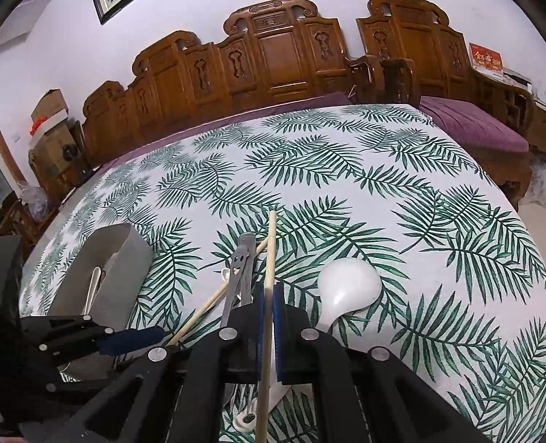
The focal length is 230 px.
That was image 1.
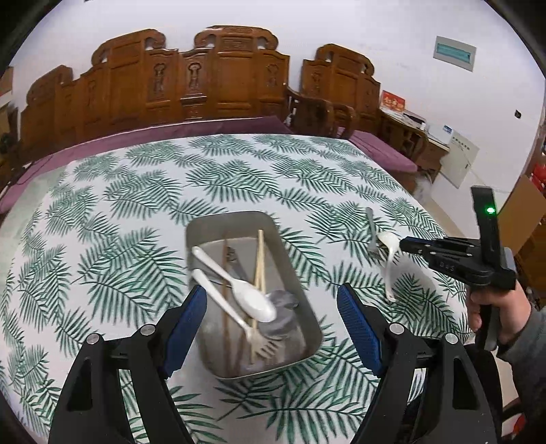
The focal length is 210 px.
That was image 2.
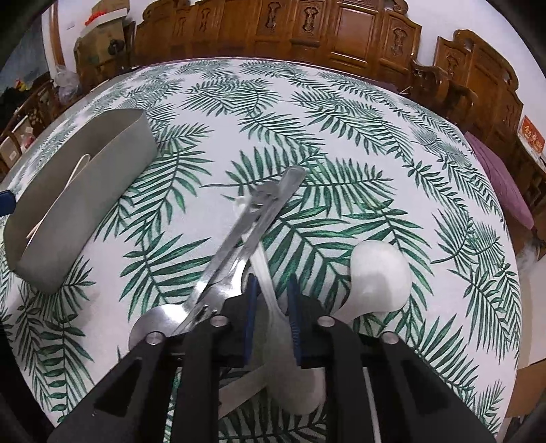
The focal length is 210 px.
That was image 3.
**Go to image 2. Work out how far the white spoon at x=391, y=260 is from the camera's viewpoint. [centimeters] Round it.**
~33 cm.

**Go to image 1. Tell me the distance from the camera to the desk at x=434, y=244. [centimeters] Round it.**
~18 cm.

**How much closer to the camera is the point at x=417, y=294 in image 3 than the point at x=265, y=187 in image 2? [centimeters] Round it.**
31 cm.

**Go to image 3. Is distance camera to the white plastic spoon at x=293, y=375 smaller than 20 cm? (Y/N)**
Y.

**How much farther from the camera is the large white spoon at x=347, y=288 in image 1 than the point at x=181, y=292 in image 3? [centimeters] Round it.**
4 cm.

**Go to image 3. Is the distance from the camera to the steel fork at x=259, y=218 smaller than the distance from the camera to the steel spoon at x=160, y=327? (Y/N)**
N.

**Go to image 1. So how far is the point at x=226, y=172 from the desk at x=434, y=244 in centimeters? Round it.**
~34 cm.

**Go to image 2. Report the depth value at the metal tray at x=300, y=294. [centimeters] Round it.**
~23 cm.

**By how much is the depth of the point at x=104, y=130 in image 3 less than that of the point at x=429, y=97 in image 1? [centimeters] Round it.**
63 cm.

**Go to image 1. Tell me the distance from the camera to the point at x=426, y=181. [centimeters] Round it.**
~25 cm.

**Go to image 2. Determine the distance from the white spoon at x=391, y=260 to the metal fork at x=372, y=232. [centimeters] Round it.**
~7 cm.

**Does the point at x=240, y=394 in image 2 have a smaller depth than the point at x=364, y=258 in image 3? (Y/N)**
N.

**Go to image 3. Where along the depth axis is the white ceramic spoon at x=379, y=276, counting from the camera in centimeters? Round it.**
~13 cm.

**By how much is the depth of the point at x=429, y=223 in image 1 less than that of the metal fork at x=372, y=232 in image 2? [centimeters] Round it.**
18 cm.

